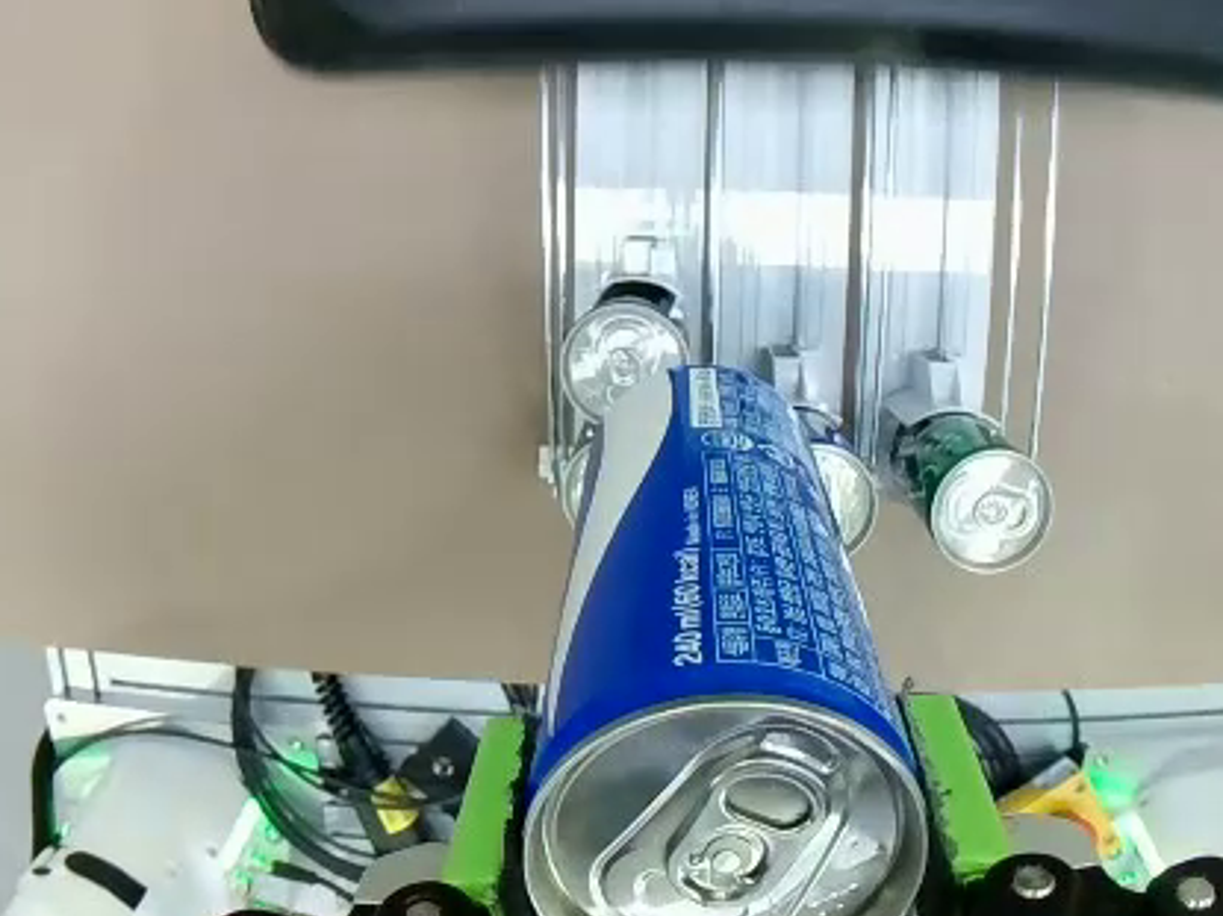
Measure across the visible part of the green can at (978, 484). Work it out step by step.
Real size: about 4.8 cm
Endpoints: (924, 519), (1024, 456)
Size in pixels = sqrt((1024 - 924)^2 + (519 - 456)^2) = 118 px
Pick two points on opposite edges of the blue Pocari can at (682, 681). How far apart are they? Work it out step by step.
Real size: about 4.2 cm
Endpoints: (549, 681), (882, 681)
Size in pixels = 882 - 549 = 333 px
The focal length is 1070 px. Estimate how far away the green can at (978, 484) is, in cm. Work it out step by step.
Distance from the camera = focal length * real size / size in pixels = 1070 * 4.8 / 118 = 43.5 cm
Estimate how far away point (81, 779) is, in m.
0.770
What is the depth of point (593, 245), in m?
0.528
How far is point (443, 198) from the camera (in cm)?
53.0
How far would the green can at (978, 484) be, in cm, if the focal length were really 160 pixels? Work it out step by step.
Distance from the camera = focal length * real size / size in pixels = 160 * 4.8 / 118 = 6.5 cm
